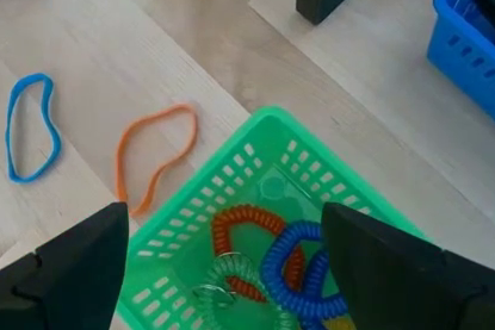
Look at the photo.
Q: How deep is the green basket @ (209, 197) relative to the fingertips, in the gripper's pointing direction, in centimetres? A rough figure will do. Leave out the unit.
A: 7
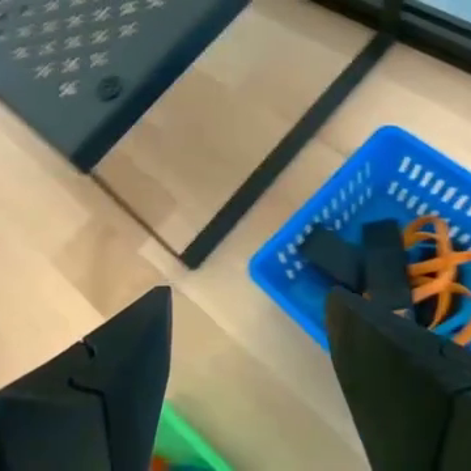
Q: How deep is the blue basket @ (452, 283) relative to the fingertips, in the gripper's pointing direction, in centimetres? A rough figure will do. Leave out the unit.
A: 11
